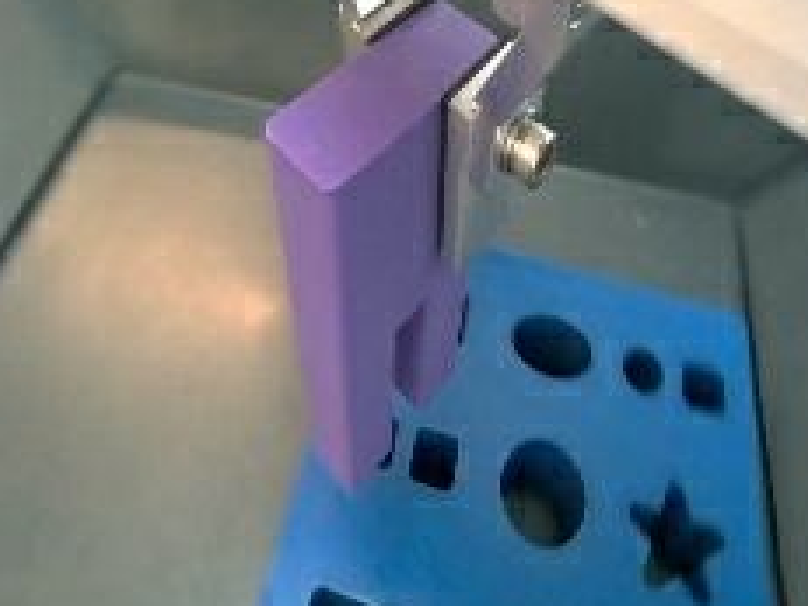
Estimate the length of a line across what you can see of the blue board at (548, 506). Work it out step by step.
Physical size ≈ 23.6 cm
Edges: (292, 506), (760, 506)
Size in the image = 760 - 292 = 468 px
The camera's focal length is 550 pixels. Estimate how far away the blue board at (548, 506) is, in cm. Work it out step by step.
Depth = focal length · physical size / size in the image = 550 · 23.6 / 468 = 27.7 cm
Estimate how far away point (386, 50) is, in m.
0.123
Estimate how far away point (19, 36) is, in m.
0.433
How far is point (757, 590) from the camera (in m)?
0.256
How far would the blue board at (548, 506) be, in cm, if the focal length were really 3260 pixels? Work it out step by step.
Depth = focal length · physical size / size in the image = 3260 · 23.6 / 468 = 164.4 cm
